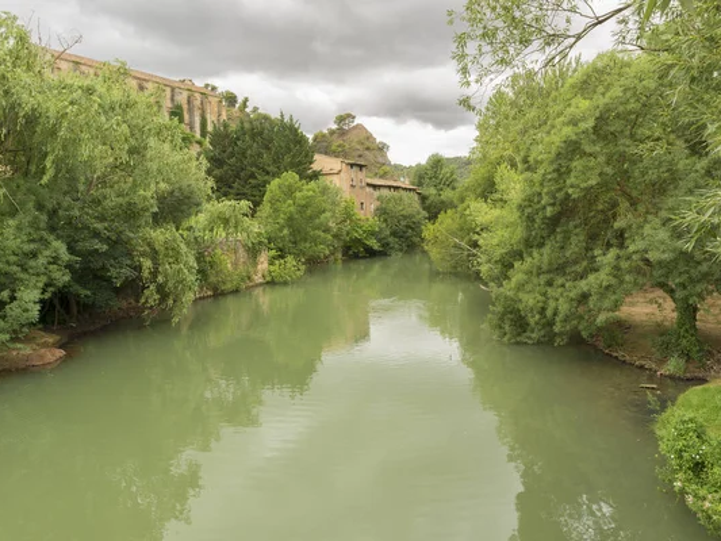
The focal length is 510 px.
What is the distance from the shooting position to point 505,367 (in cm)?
1513

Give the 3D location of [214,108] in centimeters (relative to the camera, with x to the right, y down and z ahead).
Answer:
(-1983, -2197, 6917)

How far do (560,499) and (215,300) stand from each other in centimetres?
2165

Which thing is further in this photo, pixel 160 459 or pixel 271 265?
pixel 271 265

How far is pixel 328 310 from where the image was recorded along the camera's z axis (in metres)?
24.9

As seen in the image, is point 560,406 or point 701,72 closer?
point 701,72

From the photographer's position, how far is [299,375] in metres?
15.0

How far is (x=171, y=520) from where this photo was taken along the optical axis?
791cm

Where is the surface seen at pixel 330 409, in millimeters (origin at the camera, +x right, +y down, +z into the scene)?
(-706, 3308, 12087)

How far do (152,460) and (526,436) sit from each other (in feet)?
24.8

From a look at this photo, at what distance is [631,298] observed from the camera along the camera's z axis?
18674mm

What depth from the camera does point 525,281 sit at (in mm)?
14329

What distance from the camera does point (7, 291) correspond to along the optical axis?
43.3ft

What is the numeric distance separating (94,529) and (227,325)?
46.0 feet

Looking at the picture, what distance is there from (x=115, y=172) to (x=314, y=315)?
10.5 m

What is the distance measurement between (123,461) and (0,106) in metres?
9.23

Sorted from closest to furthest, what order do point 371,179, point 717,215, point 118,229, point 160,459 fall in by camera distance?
point 717,215
point 160,459
point 118,229
point 371,179

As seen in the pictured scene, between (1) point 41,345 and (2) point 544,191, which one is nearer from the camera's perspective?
(2) point 544,191

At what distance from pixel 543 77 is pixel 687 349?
9.46 m

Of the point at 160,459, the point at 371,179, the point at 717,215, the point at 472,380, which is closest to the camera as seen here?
the point at 717,215

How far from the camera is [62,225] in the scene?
1631 centimetres

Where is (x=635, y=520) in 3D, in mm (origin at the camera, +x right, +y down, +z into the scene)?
(4085, 3711, 7442)

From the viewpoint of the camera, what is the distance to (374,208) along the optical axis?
57418mm
